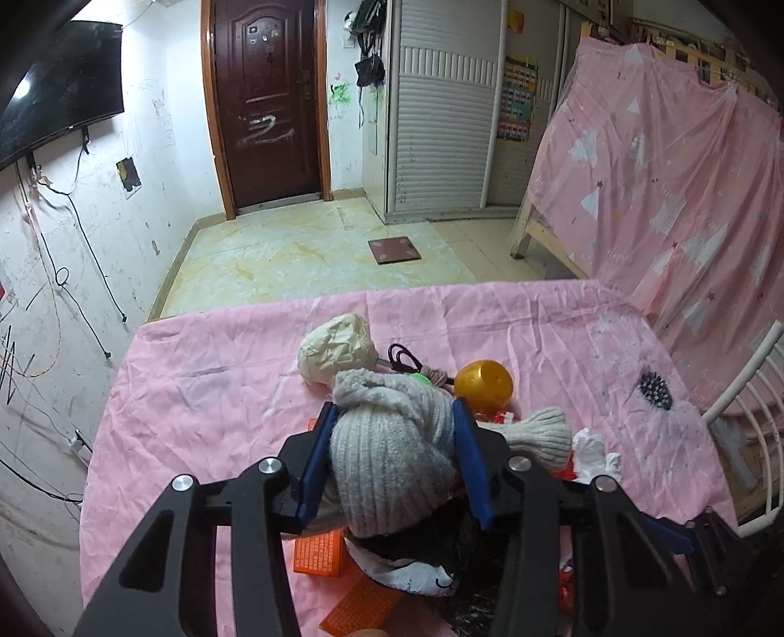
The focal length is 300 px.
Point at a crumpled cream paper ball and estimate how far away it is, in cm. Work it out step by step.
Position in the image: (336, 353)
Edges: (297, 367), (370, 336)
Apparent span = sqrt((370 - 297)^2 + (367 - 336)^2) = 79 px
Actual span: about 5.5 cm
Distance from the camera = focal length * actual span / apparent span = 300 * 5.5 / 79 = 20.9 cm
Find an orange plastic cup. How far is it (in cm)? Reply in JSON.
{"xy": [485, 386], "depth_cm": 18.5}
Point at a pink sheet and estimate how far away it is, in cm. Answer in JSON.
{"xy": [206, 392], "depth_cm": 19.8}
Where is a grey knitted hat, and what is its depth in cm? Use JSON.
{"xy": [392, 466], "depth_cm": 9.0}
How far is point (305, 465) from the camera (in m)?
0.08
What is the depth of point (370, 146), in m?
1.81
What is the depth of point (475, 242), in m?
1.87
